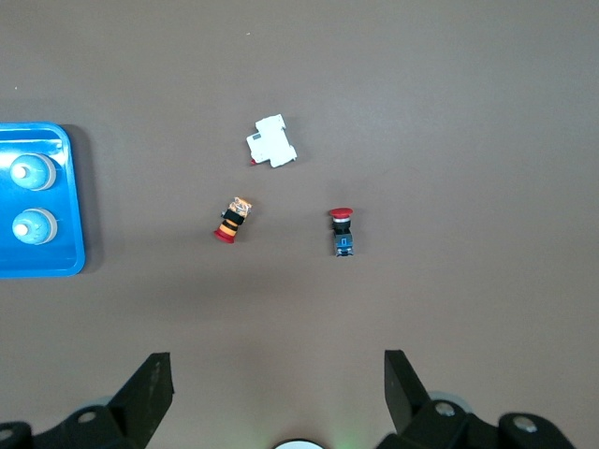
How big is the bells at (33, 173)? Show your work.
True span ≈ 6.1 cm
Opposite edges: (33, 153), (33, 190)
Span in pixels = 190 − 153 = 37 px
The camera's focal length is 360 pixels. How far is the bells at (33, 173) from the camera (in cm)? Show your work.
Depth = focal length × true span / span in pixels = 360 × 6.1 / 37 = 59.4 cm
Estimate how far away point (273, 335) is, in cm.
67.7
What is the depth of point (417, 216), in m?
0.635
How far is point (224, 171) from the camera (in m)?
0.627
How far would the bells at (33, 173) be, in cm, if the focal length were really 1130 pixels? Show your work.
Depth = focal length × true span / span in pixels = 1130 × 6.1 / 37 = 186.3 cm
